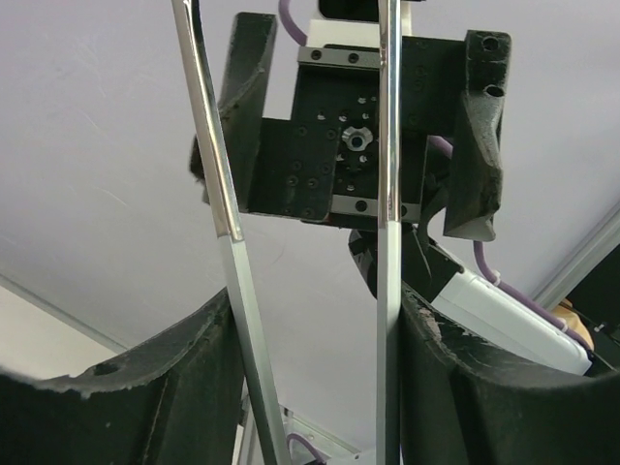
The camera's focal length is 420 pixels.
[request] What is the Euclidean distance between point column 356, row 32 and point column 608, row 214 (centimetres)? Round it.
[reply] About 65 centimetres.
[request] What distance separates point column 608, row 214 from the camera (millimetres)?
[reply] About 676 millimetres.
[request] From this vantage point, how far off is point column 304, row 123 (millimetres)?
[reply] About 214 millimetres.
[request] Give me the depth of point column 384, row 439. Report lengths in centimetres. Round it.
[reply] About 12 centimetres.
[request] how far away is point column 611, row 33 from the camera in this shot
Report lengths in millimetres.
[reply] About 594 millimetres.
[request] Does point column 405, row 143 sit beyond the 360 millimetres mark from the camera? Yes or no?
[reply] No.
